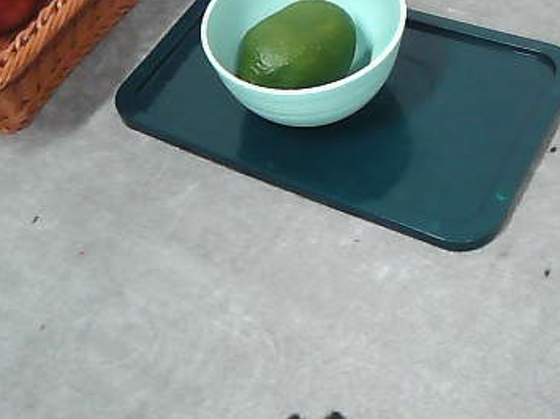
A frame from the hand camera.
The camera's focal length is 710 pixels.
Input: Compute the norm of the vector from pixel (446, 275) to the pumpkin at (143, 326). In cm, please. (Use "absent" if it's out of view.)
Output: absent
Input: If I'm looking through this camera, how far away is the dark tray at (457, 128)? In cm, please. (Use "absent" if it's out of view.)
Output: 43.1
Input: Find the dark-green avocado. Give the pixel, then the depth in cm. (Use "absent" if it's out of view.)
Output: (299, 43), 42.0 centimeters
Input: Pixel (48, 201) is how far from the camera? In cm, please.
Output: 45.1
